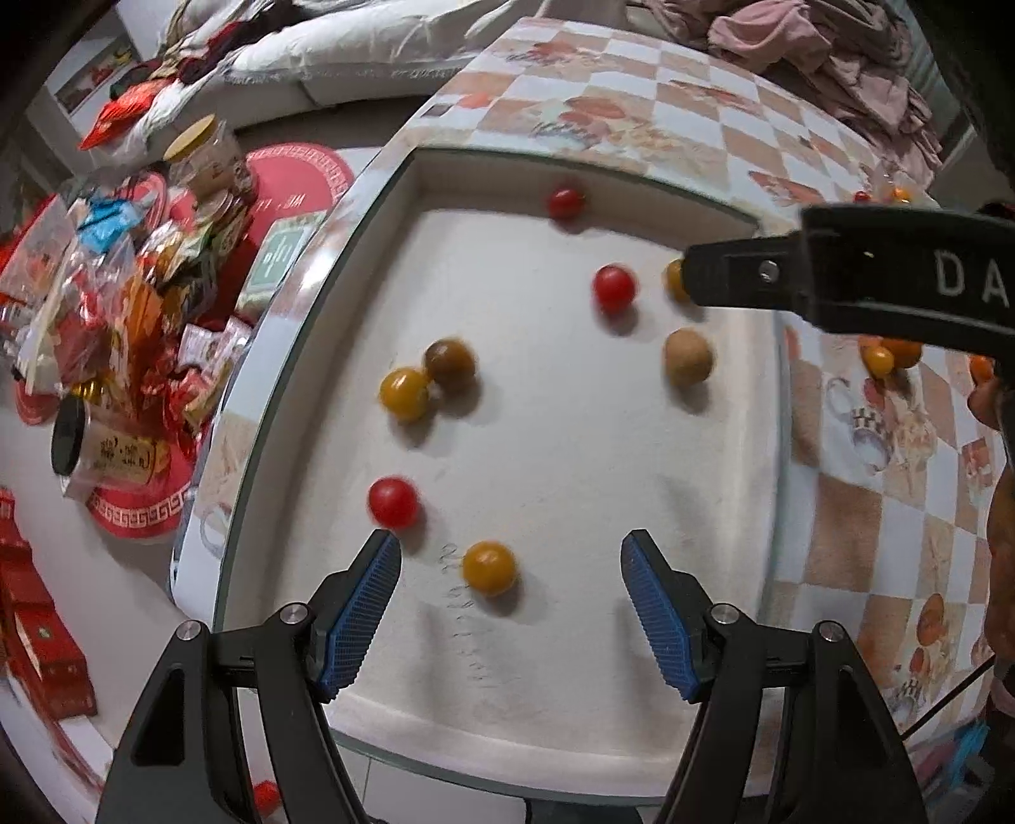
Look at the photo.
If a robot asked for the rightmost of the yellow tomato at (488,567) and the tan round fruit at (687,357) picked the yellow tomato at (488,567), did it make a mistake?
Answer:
Yes.
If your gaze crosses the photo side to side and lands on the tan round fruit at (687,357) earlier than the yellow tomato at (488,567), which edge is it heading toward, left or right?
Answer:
Left.
